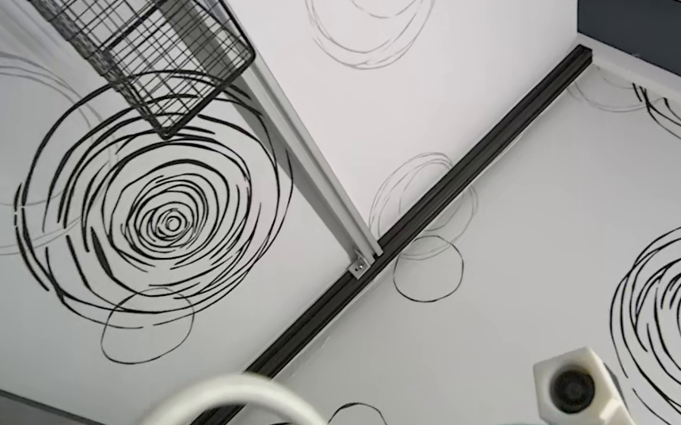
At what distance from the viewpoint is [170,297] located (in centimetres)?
70.9

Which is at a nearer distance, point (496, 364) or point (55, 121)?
point (55, 121)

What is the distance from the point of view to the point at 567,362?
241 millimetres

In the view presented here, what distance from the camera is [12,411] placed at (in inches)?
22.66

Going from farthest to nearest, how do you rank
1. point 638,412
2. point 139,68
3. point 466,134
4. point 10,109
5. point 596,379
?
point 466,134, point 638,412, point 139,68, point 10,109, point 596,379

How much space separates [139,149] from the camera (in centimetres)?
58.8

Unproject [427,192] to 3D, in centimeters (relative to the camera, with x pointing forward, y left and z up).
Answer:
(90.6, -15.2, 3.0)

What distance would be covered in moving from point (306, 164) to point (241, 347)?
0.317 m

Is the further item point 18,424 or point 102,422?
point 102,422

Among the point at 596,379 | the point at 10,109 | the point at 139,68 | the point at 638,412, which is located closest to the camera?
the point at 596,379

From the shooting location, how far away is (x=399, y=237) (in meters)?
0.891

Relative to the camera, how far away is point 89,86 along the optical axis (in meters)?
0.530

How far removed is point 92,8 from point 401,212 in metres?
0.552

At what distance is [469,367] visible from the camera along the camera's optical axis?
2.481 ft

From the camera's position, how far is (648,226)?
0.760m

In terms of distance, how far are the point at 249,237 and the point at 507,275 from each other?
1.291 feet

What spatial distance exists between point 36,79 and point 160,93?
109 millimetres

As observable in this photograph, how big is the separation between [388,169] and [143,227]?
0.364 m

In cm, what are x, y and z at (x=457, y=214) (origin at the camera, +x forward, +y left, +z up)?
(89.8, -20.2, -0.4)

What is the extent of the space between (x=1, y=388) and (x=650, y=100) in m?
1.003

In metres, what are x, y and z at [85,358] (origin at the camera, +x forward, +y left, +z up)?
(0.672, 0.310, -0.170)

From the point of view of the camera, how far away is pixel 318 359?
858 mm

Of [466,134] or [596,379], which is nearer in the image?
[596,379]
